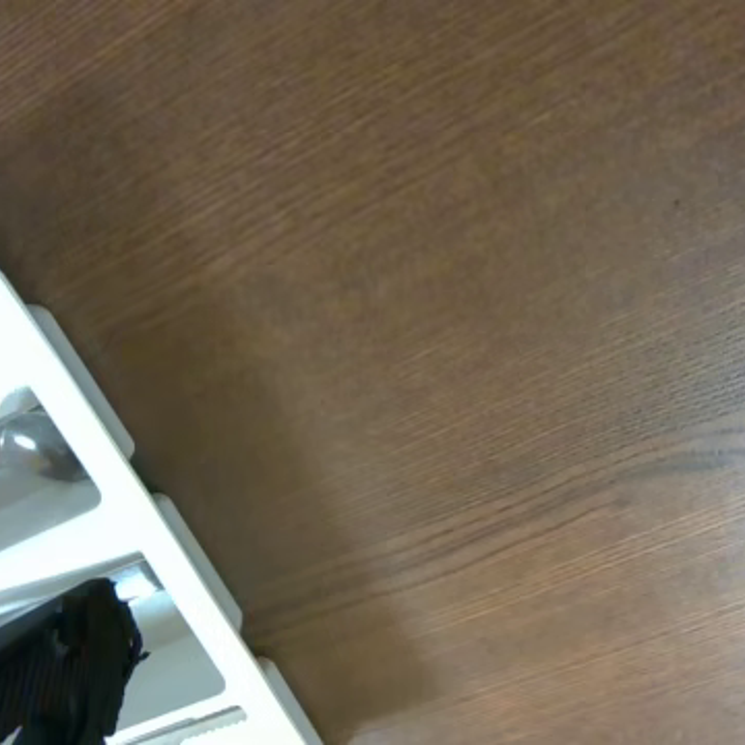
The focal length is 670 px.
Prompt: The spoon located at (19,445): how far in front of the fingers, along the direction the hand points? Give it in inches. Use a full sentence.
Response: In the pointing direction, the distance still to close between the jaws and the spoon located at (19,445) is 8.8 inches.

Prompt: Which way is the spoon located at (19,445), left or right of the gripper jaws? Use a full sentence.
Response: In the photo, the spoon located at (19,445) is found to the left of the gripper.

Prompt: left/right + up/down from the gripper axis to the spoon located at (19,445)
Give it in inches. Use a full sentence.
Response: It's 8.7 inches to the left and 4.2 inches down in the gripper's frame.

